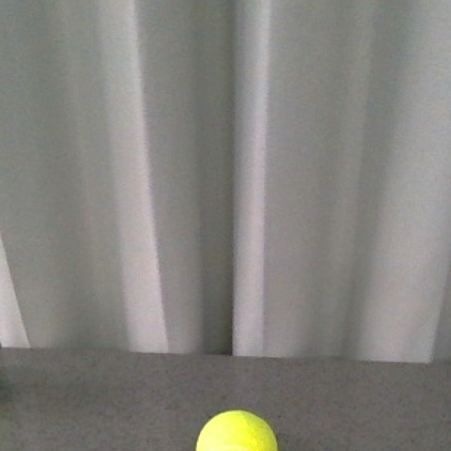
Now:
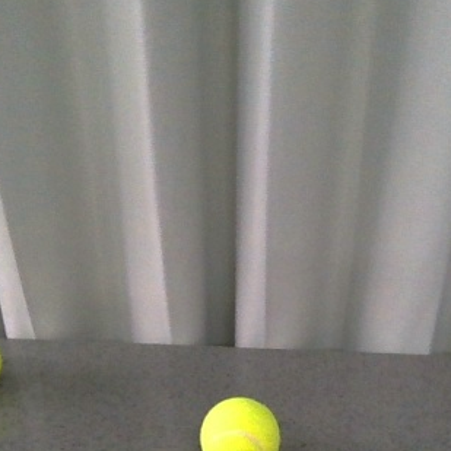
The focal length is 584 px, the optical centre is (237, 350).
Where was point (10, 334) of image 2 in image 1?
[5, 343]
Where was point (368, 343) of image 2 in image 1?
[368, 351]
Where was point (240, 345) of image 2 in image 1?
[237, 353]
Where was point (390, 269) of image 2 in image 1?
[390, 276]
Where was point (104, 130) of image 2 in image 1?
[98, 136]
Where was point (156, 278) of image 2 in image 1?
[152, 285]
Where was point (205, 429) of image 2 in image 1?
[201, 443]
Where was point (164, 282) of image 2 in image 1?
[160, 290]
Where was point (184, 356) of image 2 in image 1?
[181, 365]
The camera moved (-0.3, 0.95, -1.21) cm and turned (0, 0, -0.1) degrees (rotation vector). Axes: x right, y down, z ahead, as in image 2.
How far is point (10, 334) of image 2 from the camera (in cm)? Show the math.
Same point in image 1: (5, 343)
Lens distortion: small
Without the rotation = (5, 343) rotated by (0, 0, 0.1) degrees = (5, 343)
Shift in y = 343 − 334 = 9 px, too small to triangulate
Depth by eye ≈ 72.6 cm
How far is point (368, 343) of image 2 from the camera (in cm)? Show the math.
Same point in image 1: (368, 351)
Lens distortion: small
Without the rotation = (368, 351) rotated by (0, 0, 0.1) degrees = (368, 351)
Shift in y = 351 − 343 = 8 px, too small to triangulate
Depth by eye ≈ 71.8 cm
